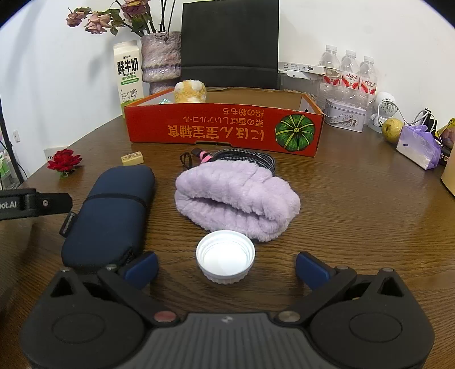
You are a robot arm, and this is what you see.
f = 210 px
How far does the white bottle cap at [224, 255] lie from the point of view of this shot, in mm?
139 millimetres

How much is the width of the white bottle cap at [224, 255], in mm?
39 millimetres

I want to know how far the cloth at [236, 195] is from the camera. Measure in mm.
150 millimetres

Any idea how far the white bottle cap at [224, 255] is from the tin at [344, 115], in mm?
485 millimetres

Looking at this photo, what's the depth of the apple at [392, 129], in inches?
15.0 inches

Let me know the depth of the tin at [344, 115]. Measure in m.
0.431 metres

